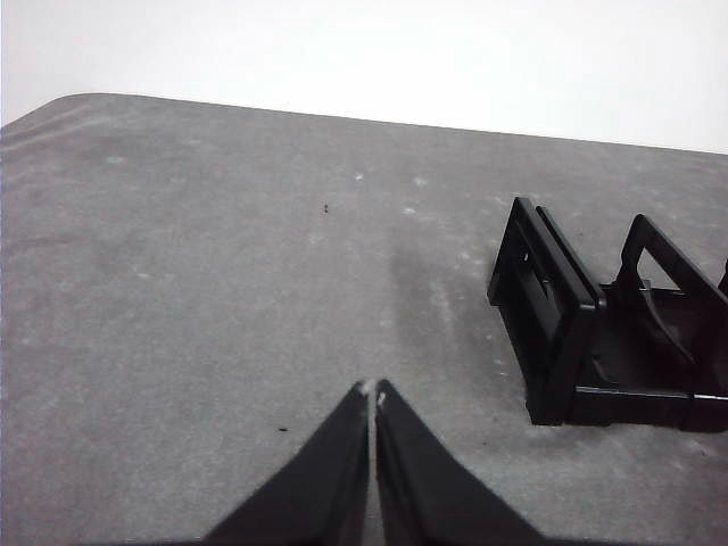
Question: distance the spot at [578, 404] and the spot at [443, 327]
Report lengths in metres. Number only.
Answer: 0.095

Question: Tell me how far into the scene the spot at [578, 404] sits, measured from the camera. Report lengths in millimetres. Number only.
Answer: 272

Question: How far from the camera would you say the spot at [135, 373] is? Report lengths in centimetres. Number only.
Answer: 27.6

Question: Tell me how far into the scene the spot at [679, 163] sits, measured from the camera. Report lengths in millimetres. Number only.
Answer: 671

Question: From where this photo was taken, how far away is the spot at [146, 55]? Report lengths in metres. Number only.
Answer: 0.653

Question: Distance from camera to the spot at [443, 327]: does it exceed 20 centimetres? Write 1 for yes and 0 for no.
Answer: 1

